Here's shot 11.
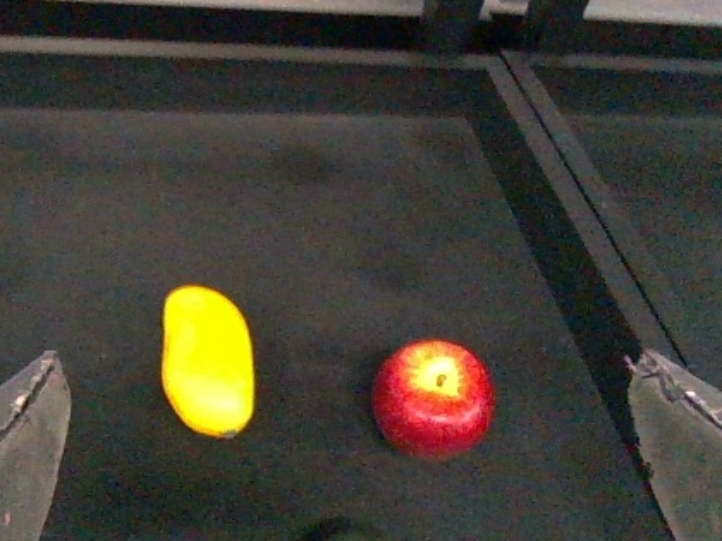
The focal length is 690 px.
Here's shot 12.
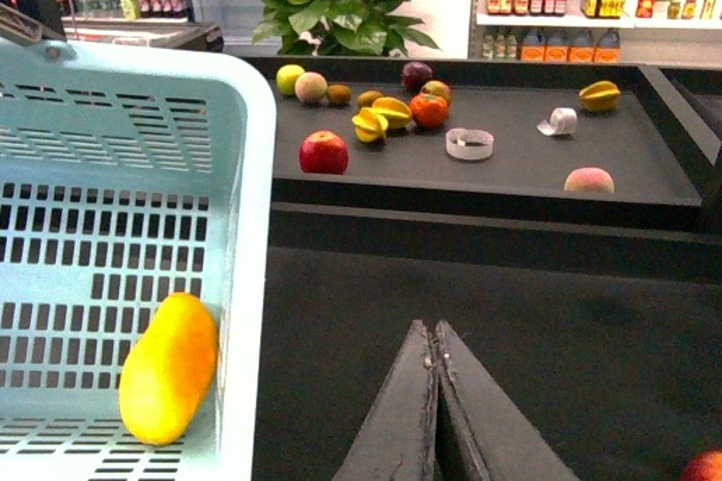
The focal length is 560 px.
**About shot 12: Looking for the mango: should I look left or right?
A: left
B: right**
A

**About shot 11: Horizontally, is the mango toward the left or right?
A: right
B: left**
B

